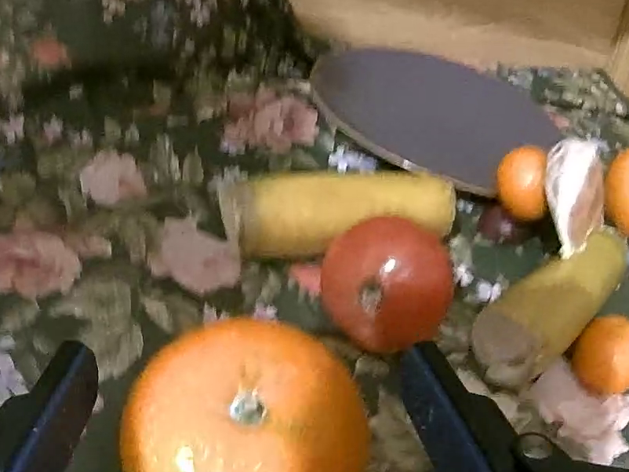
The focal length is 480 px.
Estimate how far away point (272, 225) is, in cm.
18.7
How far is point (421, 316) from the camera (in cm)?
15.2
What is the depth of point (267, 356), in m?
0.105
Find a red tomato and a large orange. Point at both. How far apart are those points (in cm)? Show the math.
Red tomato: at (387, 276), depth ≈ 15.2 cm
Large orange: at (247, 435), depth ≈ 9.3 cm
Gap across the image ≈ 5.2 cm
Depth gap = 15.2 - 9.3 = 5.9 cm
Straight-line distance = sqrt(gap across the image^2 + depth gap^2) = sqrt(5.2^2 + 5.9^2) = 7.9 cm
